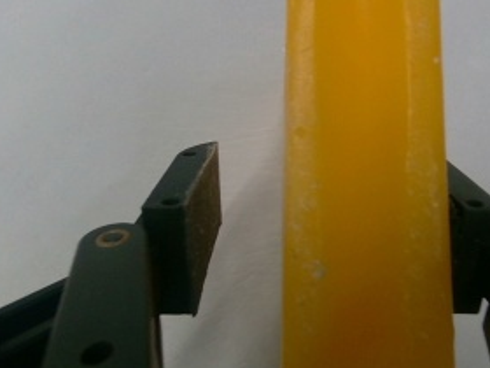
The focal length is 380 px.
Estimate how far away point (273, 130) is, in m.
0.140
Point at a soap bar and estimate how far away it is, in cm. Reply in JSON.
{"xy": [368, 335], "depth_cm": 5.5}
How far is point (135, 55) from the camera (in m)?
0.141
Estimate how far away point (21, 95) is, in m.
0.140
